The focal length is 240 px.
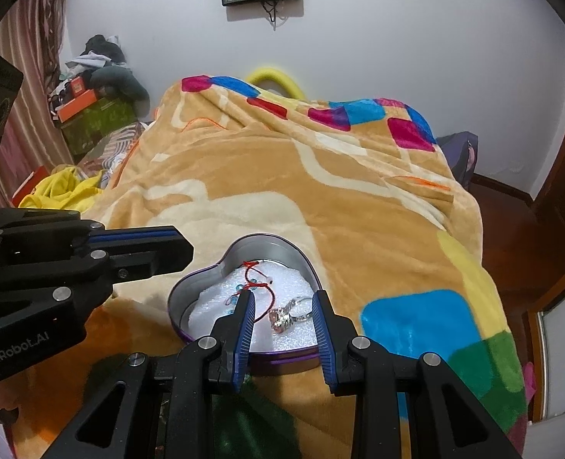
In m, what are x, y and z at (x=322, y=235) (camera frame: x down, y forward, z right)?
(0.005, 0.209, 0.035)

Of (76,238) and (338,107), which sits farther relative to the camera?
(338,107)

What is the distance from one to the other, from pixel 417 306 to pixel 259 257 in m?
0.128

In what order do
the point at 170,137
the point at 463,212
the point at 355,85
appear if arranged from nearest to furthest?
the point at 463,212, the point at 170,137, the point at 355,85

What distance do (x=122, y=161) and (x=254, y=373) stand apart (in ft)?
2.048

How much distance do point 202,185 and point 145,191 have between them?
8.3 cm

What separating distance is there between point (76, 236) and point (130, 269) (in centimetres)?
4.1

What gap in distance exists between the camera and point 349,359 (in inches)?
2.80

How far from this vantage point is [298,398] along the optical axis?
114mm

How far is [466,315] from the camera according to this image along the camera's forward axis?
0.143 metres

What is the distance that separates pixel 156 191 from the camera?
263 millimetres

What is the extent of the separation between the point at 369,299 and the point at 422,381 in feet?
0.365

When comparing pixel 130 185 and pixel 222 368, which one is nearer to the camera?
pixel 222 368

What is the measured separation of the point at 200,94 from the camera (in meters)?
0.499

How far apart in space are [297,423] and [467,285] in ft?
0.592

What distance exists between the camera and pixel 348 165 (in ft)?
0.933

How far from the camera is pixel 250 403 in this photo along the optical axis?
0.109m

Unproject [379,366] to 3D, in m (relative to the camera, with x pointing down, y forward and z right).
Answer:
(0.044, 0.063, 0.032)

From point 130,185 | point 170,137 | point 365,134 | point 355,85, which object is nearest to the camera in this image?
point 130,185

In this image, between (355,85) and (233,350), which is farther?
(355,85)

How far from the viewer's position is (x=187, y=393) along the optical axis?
51mm

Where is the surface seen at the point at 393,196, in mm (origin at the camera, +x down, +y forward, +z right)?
(-40, 259, 132)

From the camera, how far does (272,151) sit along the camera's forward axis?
0.923ft
